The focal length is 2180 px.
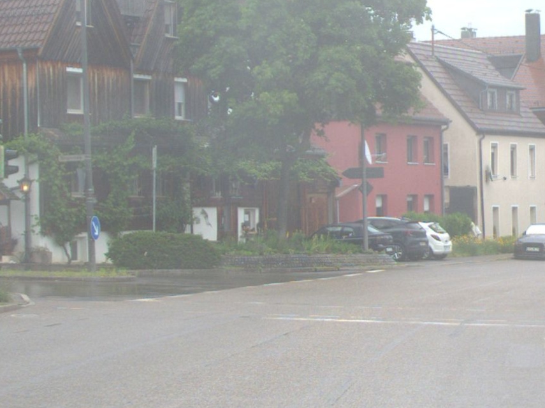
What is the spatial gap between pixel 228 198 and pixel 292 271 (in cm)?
957

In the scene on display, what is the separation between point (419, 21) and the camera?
68.2 m

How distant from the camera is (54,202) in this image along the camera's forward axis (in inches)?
2526

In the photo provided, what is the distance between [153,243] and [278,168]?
13153mm

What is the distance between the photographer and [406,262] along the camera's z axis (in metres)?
69.4

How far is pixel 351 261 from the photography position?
6616 centimetres

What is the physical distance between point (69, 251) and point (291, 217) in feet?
47.5

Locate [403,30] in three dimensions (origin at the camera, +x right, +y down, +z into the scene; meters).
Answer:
(3.97, -5.25, 66.55)

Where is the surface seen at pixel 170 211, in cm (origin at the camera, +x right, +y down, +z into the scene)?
(-321, 24, 6904)

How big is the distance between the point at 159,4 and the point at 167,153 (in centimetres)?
468

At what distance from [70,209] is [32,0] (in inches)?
255

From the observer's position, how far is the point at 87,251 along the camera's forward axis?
65203 mm

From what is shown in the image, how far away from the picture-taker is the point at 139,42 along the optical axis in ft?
223

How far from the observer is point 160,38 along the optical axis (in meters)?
68.8

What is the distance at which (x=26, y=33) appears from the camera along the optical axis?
64819 mm

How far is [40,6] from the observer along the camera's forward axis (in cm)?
6529

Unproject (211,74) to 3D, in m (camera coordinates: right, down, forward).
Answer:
(-1.82, -3.87, 65.79)
